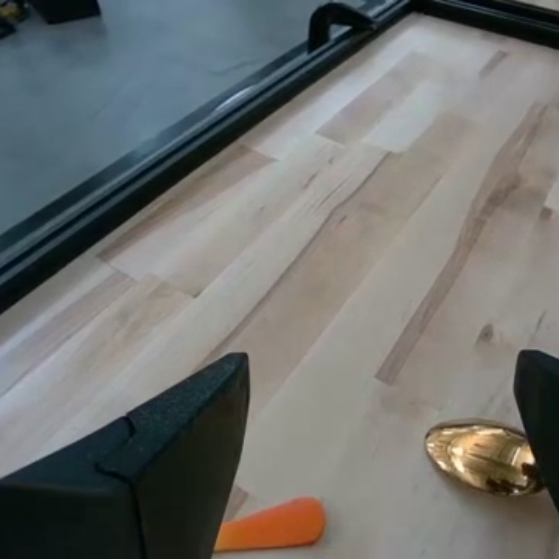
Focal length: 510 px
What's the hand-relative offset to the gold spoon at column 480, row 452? About 7 cm right, 12 cm down and 13 cm forward.
